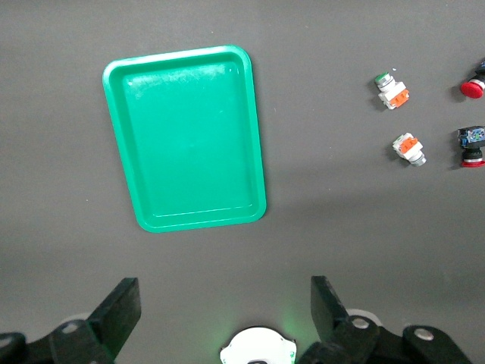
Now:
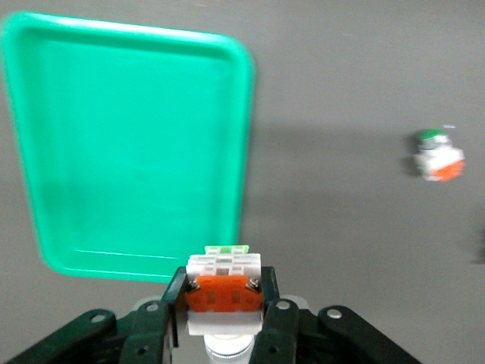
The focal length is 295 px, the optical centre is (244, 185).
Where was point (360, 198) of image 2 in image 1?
[346, 135]
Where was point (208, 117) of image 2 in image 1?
[229, 101]
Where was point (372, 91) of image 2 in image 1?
[333, 58]
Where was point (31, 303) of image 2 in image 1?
[130, 266]
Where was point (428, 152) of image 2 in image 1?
[382, 89]
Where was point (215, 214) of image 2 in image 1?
[247, 168]
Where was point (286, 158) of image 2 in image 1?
[286, 117]
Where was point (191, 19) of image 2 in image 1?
[207, 41]
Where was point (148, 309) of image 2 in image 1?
on the gripper
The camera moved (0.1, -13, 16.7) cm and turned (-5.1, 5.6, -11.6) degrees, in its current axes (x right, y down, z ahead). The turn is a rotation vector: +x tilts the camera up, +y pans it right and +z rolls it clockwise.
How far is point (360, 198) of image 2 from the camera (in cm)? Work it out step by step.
In image 1: (346, 135)
Lens distortion: small
Corrected for the turn = (346, 135) rotated by (5.1, -5.6, 11.6) degrees = (327, 128)
Shift in y = 128 - 198 = -70 px
Pixels from centre = 128 - 185 = -57 px
Depth = (focal length * move down - pixels from centre * move ahead) / shift = (295 * (-13) - (-57) * 16.7) / (-70) = (-3835 - (-951.9)) / (-70) = -2883.1 / (-70) = 41.2 cm
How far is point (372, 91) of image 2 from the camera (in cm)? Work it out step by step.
In image 1: (333, 58)
Lens distortion: small
Corrected for the turn = (333, 58) rotated by (5.1, -5.6, 11.6) degrees = (332, 48)
Shift in y = 48 - 91 = -43 px
Pixels from centre = 48 - 185 = -137 px
Depth = (focal length * move down - pixels from centre * move ahead) / shift = (295 * (-13) - (-137) * 16.7) / (-43) = (-3835 - (-2287.9)) / (-43) = -1547.1 / (-43) = 36.0 cm
